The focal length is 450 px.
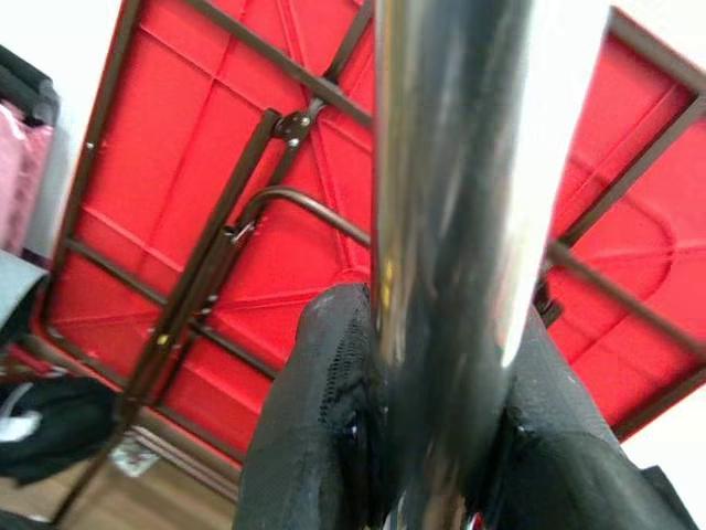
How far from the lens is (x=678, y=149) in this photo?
1.637 feet

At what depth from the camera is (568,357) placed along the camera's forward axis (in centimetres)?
61.3

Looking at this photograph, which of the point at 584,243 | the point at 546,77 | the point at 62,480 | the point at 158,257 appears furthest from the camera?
the point at 62,480

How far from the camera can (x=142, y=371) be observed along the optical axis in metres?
0.701

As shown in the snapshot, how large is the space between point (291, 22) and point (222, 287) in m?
0.368

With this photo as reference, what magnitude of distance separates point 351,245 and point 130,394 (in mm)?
452

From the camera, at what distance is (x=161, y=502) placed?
891 mm

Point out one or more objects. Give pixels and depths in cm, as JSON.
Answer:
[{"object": "metal handle", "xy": [451, 243], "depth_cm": 5.7}]

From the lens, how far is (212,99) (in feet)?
1.884

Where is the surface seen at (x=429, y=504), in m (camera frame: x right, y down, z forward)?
(0.011, 0.035, 0.064)

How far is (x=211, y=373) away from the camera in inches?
29.29

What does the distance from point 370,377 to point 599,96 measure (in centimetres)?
54.5

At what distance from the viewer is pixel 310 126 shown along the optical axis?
0.547m

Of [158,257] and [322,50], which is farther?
[158,257]

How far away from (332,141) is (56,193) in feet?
1.706

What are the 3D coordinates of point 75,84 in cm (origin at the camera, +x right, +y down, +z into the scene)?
(-42.5, -26.7, 68.3)

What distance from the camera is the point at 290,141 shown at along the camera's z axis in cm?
54.7

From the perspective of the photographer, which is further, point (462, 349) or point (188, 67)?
point (188, 67)
